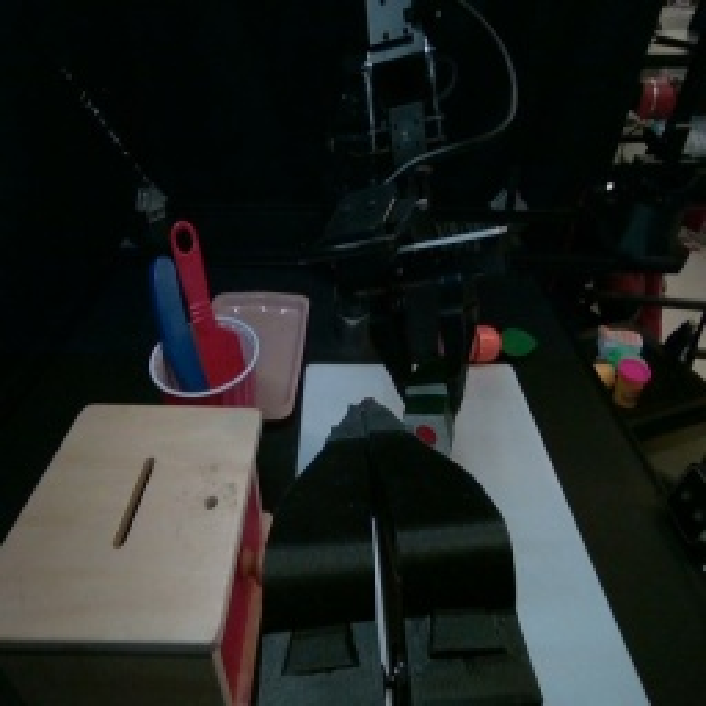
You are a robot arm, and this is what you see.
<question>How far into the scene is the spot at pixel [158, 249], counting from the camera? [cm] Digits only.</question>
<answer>77.1</answer>
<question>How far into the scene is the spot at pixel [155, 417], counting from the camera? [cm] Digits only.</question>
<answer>33.4</answer>
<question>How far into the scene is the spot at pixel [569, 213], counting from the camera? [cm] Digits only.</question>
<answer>81.7</answer>
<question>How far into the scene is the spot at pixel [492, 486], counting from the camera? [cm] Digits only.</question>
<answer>42.5</answer>
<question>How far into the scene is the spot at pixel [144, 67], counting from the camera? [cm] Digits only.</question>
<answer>76.9</answer>
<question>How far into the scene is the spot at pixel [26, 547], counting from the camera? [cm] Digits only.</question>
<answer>26.1</answer>
